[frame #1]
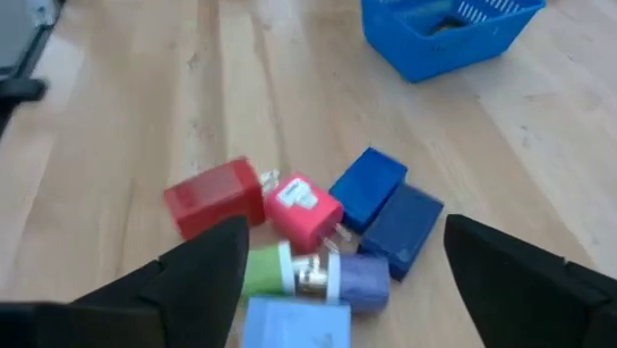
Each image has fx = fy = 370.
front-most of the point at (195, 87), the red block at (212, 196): the red block at (212, 196)
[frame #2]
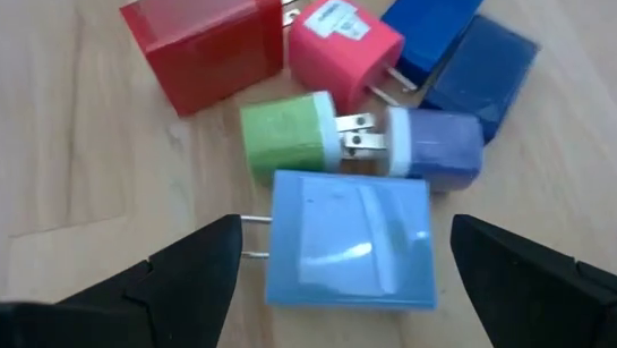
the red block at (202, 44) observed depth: 13.0cm
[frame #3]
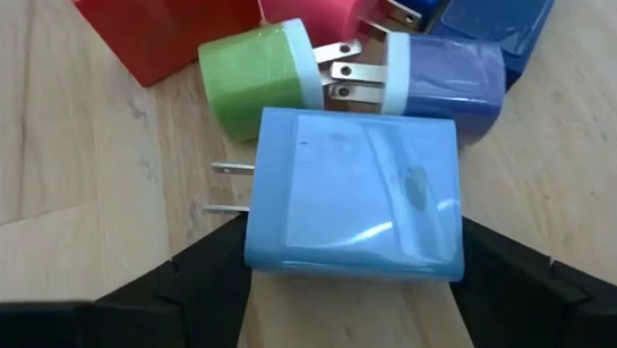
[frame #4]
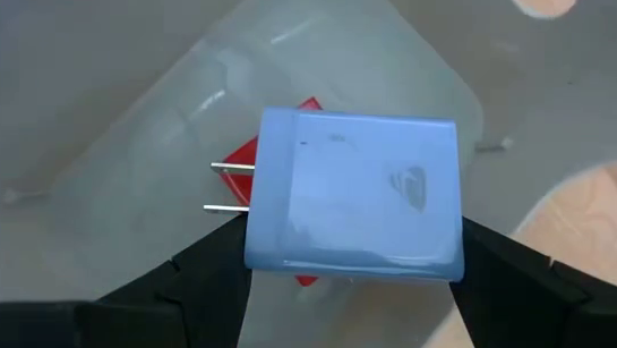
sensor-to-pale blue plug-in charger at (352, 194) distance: 9.3cm
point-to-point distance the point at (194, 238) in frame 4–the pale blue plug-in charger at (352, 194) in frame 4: 9.0cm
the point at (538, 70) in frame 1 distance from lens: 36.6cm
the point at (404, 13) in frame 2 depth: 17.0cm
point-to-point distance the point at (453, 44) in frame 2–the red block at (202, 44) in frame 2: 11.5cm
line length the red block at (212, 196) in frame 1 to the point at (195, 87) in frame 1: 16.7cm
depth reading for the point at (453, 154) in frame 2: 13.1cm
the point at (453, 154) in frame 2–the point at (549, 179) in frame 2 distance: 6.4cm
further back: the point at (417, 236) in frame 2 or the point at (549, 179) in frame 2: the point at (549, 179) in frame 2
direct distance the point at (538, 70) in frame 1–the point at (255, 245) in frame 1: 33.1cm
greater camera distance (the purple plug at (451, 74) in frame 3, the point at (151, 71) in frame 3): the point at (151, 71) in frame 3
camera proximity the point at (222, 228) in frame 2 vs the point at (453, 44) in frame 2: the point at (222, 228) in frame 2
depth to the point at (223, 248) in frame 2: 9.0cm
